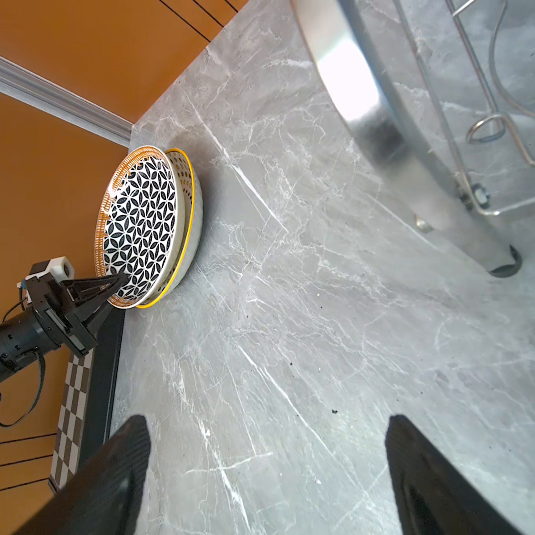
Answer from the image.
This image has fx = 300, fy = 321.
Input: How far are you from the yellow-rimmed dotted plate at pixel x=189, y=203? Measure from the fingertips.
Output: Something like 29.1 cm.
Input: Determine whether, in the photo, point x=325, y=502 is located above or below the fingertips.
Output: Point x=325, y=502 appears below the fingertips in the photo.
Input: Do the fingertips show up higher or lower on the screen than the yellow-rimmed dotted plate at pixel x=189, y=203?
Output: In the image, the fingertips appear lower than the yellow-rimmed dotted plate at pixel x=189, y=203.
